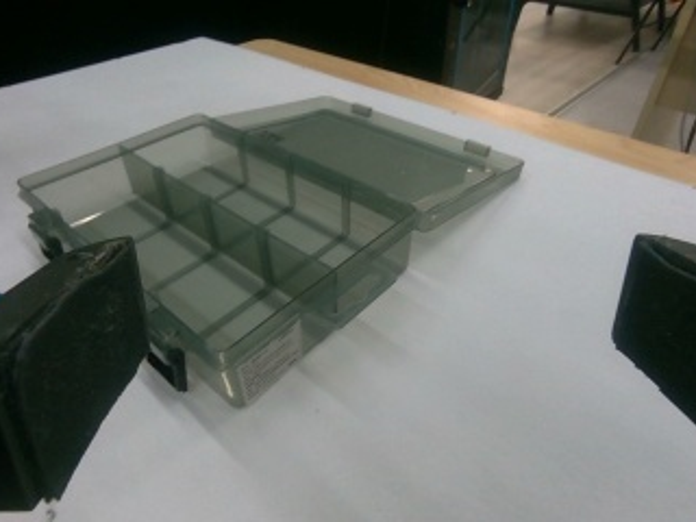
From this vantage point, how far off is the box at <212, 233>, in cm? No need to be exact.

~28 cm

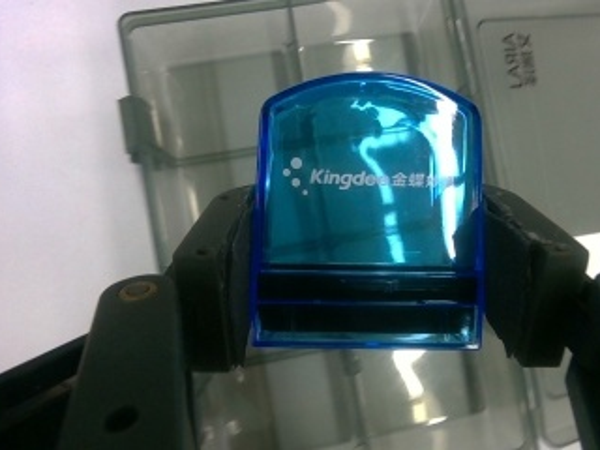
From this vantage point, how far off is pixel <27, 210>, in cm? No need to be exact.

~20 cm

